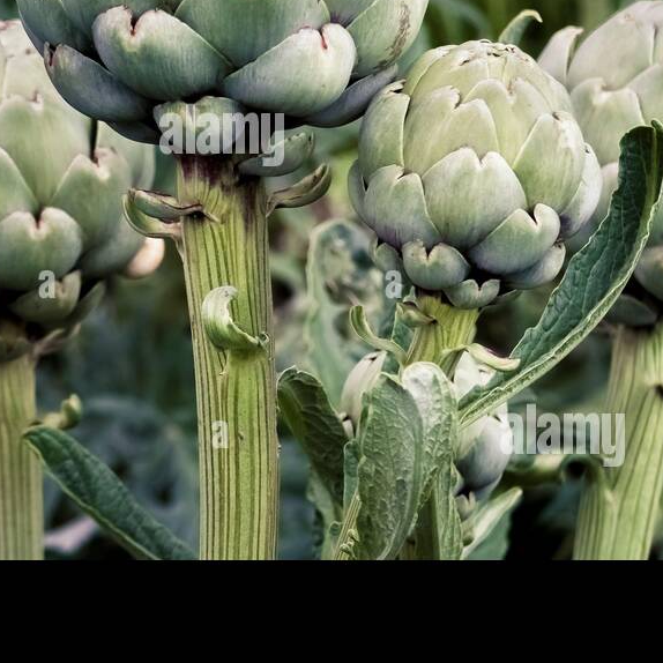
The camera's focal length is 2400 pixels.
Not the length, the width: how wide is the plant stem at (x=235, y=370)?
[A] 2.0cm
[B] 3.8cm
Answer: A
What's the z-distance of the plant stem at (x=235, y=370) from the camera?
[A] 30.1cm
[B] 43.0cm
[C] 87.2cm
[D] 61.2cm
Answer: D
